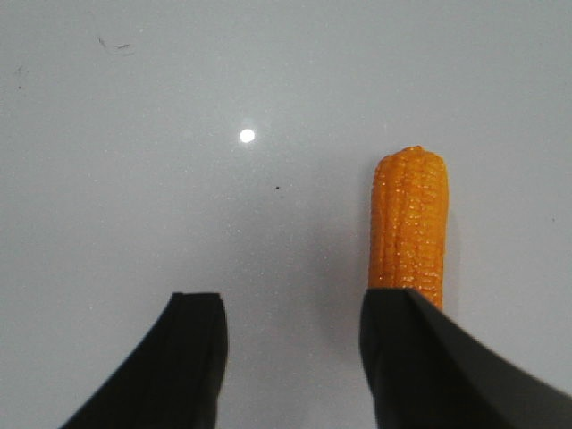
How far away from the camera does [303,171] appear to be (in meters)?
0.307

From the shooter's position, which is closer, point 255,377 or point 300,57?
point 255,377

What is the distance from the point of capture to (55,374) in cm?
27.9

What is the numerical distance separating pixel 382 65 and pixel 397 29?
1.35 inches

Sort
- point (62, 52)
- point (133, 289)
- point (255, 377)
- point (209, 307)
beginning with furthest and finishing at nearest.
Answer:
point (62, 52), point (133, 289), point (255, 377), point (209, 307)

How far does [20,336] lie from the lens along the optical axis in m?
0.290

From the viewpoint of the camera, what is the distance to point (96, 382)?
0.274m

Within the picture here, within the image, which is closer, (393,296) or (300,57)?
(393,296)

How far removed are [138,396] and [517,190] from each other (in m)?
0.275

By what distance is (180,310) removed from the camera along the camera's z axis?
10.1 centimetres

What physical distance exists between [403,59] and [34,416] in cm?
34.4

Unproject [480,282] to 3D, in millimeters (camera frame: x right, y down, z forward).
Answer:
(119, 47, 267)

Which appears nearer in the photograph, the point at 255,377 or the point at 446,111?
the point at 255,377

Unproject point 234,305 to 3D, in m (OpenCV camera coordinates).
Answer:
(-0.031, 0.064, 0.280)

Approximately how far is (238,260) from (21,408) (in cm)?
16.0

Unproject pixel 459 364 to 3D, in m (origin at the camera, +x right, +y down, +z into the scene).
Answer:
(0.031, 0.028, 0.078)

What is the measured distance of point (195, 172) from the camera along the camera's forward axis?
31.7 centimetres

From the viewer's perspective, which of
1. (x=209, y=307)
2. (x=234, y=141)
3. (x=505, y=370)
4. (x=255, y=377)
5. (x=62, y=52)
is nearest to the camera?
(x=505, y=370)

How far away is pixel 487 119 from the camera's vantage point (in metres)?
0.303

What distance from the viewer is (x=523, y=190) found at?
28.3 centimetres

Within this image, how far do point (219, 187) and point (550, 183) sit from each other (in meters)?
0.217

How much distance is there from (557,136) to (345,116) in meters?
0.139

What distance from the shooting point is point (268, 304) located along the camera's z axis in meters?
0.278
